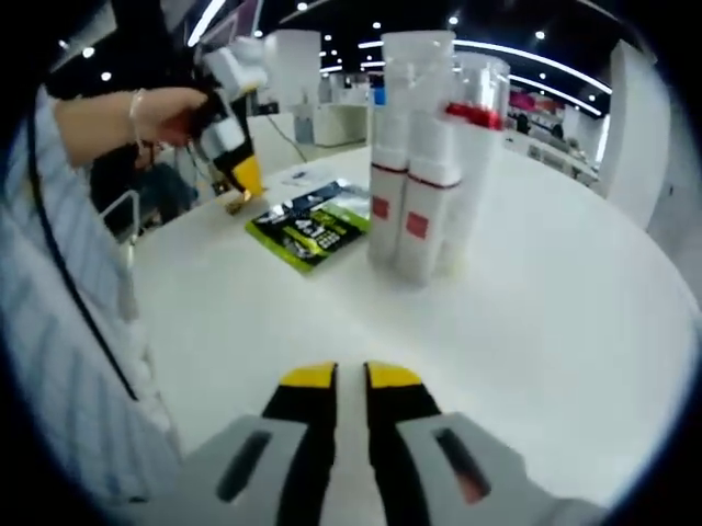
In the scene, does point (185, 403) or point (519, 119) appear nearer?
point (185, 403)

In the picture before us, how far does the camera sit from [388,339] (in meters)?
0.14

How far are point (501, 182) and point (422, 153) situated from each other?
0.38 meters

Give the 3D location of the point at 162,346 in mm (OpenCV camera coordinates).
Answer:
(-149, 68, 126)

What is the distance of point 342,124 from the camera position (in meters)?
2.98

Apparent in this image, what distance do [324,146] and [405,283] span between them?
3.44 metres

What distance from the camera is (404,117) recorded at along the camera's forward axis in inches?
4.56

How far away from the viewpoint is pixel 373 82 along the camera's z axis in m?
3.41

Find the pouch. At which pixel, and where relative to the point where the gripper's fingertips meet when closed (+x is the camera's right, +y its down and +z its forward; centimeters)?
(308,225), offset (-5.6, -9.3, 10.6)

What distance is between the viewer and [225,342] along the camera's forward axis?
136 mm

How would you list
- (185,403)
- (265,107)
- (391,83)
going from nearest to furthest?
(185,403)
(391,83)
(265,107)

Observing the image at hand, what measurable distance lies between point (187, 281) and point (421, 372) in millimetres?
215

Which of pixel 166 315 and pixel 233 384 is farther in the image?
pixel 166 315

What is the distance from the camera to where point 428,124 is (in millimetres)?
106

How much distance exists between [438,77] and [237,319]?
8.73 inches

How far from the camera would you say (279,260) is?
0.659 ft

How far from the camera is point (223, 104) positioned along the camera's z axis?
0.17 metres

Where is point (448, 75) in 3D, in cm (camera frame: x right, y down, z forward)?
(6.3, -12.2, 10.3)
